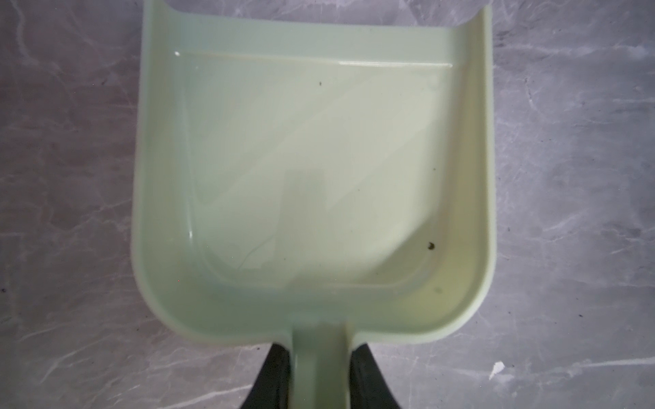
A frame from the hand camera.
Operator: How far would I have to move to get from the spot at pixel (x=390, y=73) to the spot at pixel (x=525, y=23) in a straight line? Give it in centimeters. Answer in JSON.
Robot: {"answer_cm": 10.1}
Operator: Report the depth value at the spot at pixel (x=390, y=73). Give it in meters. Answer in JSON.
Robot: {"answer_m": 0.120}
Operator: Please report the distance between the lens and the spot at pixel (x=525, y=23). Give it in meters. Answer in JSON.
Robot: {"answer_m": 0.141}
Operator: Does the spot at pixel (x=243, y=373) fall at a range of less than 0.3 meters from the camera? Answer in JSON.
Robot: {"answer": true}
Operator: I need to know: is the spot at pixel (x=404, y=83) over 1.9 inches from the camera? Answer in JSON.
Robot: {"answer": true}
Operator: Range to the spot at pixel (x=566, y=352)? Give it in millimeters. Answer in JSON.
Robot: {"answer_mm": 159}
